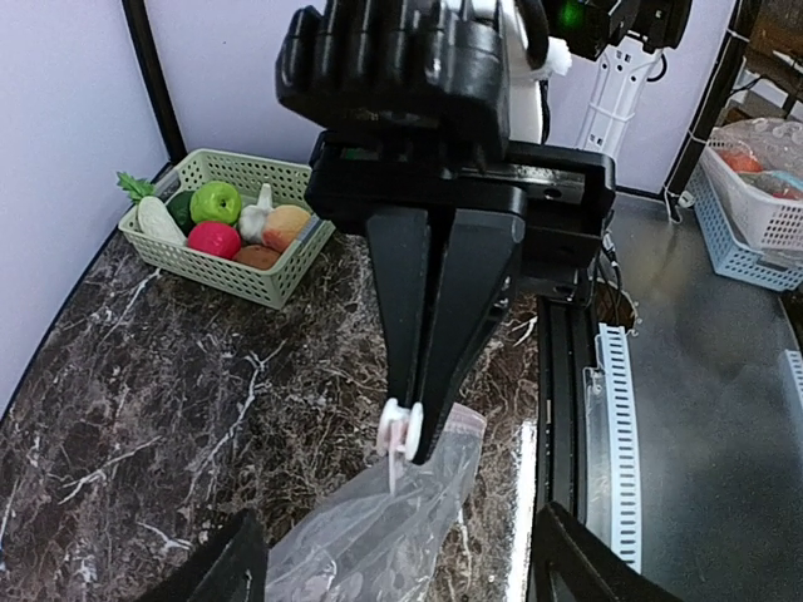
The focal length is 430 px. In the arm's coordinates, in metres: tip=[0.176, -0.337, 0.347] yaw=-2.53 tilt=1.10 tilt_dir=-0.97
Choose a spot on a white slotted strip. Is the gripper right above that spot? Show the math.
White slotted strip: at (625, 473)
Spot straight below the gripper: (392, 579)
Offset right in the image ≈ 0.261 m
Offset up in the image ≈ 0.089 m
Image right, in the arm's axes = (cos(yaw), sin(yaw)) = (cos(-2.53), sin(-2.53)) = (-0.819, -0.574)
Image up, in the arm's axes = (-sin(yaw), cos(yaw)) = (0.574, -0.819)
Move = offset right × image right + offset up × image up = 0.261 × (-0.819, -0.574) + 0.089 × (0.574, -0.819) = (-0.163, -0.223) m
Goal = tip + move = (0.176, -0.337) + (-0.163, -0.223) = (0.013, -0.560) m
Length of the move = √((-0.163)² + (-0.223)²) = 0.276 m
Lined up (within 0.02 m)? 0.276 ≥ 0.02, so no
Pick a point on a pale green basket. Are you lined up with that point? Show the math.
Pale green basket: at (269, 287)
Spot straight below the gripper: (392, 579)
Offset right in the image ≈ -0.147 m
Offset up in the image ≈ 0.317 m
Image right, in the arm's axes = (cos(yaw), sin(yaw)) = (cos(-2.53), sin(-2.53)) = (-0.819, -0.574)
Image up, in the arm's axes = (-sin(yaw), cos(yaw)) = (0.574, -0.819)
Move = offset right × image right + offset up × image up = -0.147 × (-0.819, -0.574) + 0.317 × (0.574, -0.819) = (0.302, -0.175) m
Goal = tip + move = (0.176, -0.337) + (0.302, -0.175) = (0.478, -0.512) m
Length of the move = √(0.302² + (-0.175)²) = 0.349 m
Lined up (within 0.02 m)? 0.349 ≥ 0.02, so no
